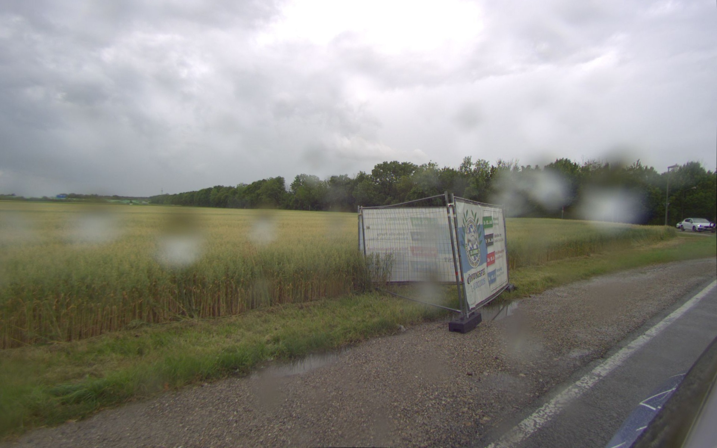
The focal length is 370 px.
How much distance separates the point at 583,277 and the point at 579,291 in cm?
236

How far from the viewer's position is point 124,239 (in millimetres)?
9149

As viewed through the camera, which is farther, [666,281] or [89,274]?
[666,281]

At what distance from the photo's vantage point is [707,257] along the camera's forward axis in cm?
1521

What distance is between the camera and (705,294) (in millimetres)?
7575

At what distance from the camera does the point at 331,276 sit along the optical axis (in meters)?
7.82

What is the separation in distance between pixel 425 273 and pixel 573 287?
3652mm

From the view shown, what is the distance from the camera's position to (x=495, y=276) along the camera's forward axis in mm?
7188

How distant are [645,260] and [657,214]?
66.6 meters

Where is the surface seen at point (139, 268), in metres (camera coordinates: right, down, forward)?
(-3.25, 0.72, 5.60)

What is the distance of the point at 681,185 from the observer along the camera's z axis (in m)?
61.5

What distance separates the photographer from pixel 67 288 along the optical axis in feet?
17.0

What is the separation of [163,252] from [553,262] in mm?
13296

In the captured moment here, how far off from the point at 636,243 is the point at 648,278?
14897 mm

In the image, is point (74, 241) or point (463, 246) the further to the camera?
point (74, 241)

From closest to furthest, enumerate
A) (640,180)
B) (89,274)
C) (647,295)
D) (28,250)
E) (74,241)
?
(89,274), (28,250), (647,295), (74,241), (640,180)

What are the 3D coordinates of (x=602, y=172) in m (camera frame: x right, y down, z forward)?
(44.83, -8.18, 66.77)

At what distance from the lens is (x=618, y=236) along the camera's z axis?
20223 mm

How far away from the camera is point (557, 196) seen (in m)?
68.8

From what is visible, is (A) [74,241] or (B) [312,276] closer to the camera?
(B) [312,276]

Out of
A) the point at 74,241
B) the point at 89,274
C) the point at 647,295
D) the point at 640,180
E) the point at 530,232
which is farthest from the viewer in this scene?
the point at 640,180

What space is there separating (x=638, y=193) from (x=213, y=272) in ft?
252

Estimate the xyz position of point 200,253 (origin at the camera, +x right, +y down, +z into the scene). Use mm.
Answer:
(-3015, 639, 7295)
